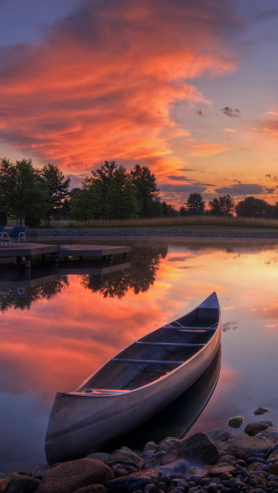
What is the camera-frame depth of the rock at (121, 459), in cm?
268.8
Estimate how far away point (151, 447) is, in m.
2.967
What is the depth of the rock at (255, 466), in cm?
250.8
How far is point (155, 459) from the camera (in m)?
2.715
